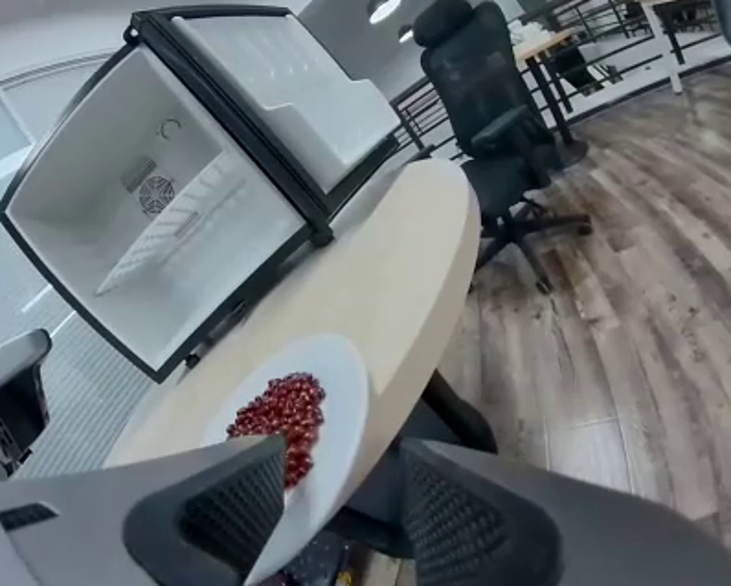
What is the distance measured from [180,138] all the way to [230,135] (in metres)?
0.26

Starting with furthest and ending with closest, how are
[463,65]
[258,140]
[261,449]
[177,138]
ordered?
[463,65] > [177,138] > [258,140] > [261,449]

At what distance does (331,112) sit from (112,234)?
1.728 feet

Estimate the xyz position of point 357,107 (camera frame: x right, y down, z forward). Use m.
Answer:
(-0.013, -0.396, 0.534)

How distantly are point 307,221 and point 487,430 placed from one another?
2.624ft

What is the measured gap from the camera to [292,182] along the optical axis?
387 millimetres

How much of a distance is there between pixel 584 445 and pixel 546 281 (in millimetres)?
660

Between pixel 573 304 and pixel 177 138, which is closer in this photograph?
pixel 177 138

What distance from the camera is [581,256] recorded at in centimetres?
102.4

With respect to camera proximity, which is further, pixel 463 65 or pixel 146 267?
pixel 463 65

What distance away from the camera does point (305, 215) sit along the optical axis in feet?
1.36

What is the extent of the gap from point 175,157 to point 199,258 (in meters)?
0.23

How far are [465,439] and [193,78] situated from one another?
1028 millimetres

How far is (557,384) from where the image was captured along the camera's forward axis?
751 mm

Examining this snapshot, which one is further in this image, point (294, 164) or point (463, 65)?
point (463, 65)

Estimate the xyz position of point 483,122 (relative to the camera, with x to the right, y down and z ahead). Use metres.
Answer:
(0.528, -0.754, 1.084)

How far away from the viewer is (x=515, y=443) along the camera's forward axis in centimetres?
70.6

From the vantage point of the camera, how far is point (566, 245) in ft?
3.66

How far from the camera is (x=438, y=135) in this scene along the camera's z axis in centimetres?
266.1

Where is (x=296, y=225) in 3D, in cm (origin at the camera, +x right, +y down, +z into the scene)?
(-11.0, -11.0, 43.2)

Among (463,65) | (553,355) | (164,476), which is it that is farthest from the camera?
(463,65)

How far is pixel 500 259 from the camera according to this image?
130.3 cm

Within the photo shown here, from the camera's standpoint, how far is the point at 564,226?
3.810ft
